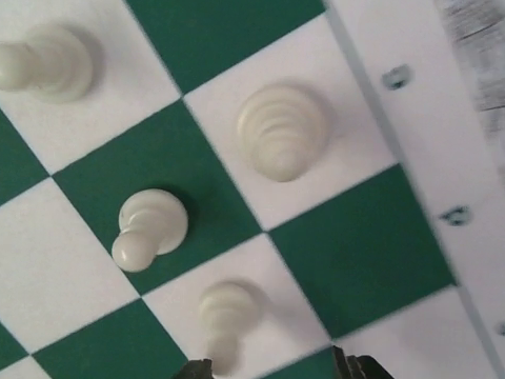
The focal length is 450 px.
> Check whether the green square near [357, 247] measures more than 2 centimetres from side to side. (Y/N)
Y
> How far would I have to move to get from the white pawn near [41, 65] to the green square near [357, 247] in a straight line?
79 millimetres
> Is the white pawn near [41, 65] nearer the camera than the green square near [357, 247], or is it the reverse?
The white pawn
